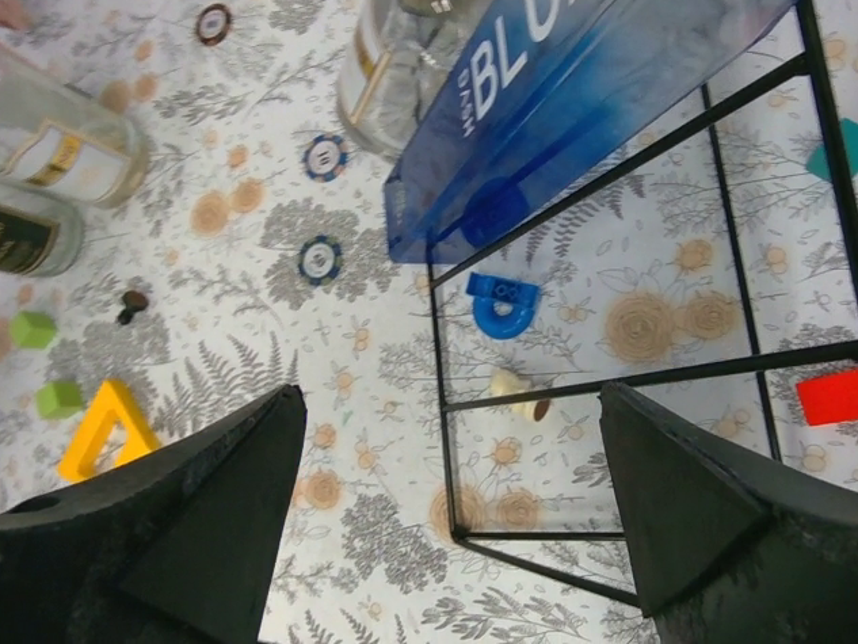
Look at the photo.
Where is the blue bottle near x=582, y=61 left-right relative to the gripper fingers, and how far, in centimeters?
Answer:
Right: 4.2 cm
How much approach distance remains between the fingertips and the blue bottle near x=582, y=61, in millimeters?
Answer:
106 mm
